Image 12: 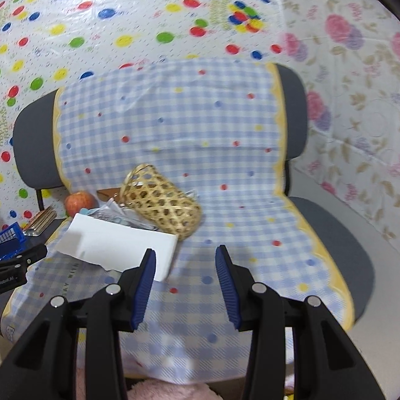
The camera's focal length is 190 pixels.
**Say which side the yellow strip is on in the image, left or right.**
right

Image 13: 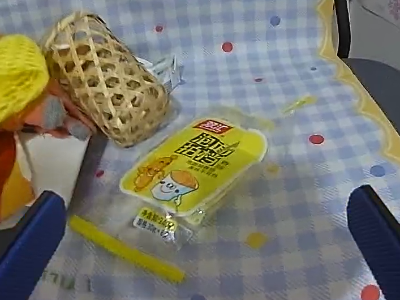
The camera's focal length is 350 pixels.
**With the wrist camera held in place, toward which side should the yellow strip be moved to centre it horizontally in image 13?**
right

